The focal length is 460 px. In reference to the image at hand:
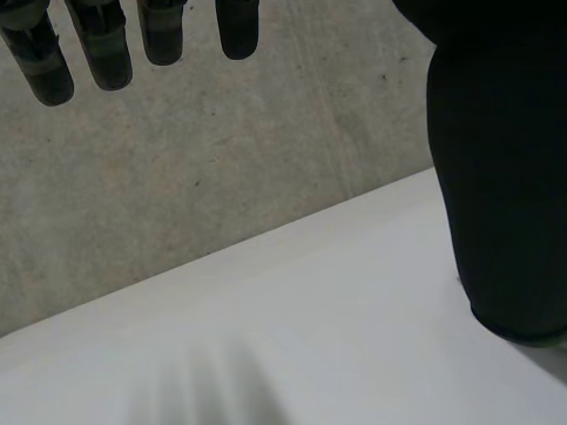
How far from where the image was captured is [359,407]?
0.262m

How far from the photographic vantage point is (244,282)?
1.658 ft

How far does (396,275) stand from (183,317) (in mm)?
215

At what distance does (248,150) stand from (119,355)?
333mm

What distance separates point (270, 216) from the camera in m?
0.671

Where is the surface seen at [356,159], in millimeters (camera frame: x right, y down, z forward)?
(107, -79, 695)

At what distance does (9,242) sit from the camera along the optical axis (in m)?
0.580

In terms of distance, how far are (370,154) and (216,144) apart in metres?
0.231

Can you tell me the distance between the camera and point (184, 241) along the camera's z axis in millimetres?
641

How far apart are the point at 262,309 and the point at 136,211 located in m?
0.279

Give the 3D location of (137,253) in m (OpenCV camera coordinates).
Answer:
(-0.202, 0.056, 0.626)

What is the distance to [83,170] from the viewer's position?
593mm

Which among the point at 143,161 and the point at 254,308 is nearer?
the point at 254,308

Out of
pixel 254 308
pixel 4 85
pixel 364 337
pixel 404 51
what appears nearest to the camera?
pixel 364 337

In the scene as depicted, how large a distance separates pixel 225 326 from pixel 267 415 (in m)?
0.143

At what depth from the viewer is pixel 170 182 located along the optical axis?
0.625 m

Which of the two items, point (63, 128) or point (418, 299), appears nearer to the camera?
point (418, 299)

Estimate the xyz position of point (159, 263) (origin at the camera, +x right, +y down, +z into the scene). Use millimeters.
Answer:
(-175, 72, 635)

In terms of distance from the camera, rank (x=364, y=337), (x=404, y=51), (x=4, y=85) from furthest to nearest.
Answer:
1. (x=404, y=51)
2. (x=4, y=85)
3. (x=364, y=337)

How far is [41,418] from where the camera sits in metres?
0.354

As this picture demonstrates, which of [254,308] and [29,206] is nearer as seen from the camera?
[254,308]

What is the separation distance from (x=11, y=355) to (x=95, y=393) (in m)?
0.224

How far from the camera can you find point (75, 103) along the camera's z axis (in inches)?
22.80
